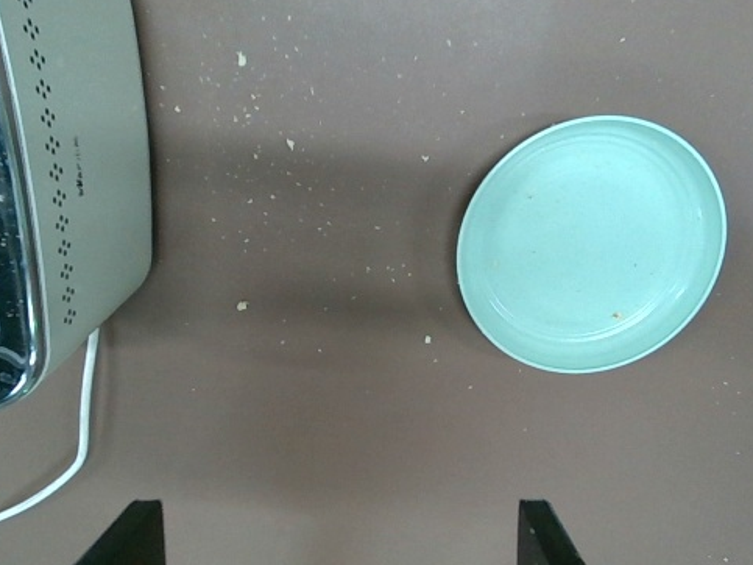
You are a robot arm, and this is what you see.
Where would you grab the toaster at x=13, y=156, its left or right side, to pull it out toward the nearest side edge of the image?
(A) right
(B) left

B

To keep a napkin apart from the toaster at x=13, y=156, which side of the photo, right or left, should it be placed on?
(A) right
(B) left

A

